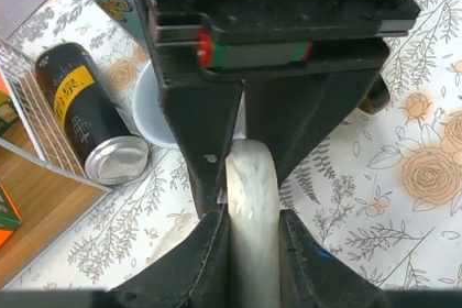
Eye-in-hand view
width of the black can: 48 millimetres
